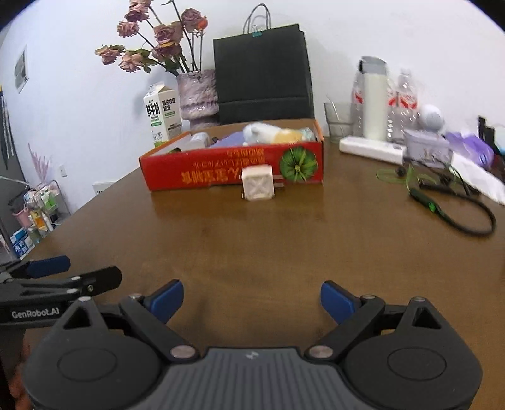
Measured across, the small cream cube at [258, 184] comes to 44 millimetres.
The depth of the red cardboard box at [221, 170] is 374 millimetres.
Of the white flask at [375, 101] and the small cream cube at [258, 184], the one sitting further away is the white flask.
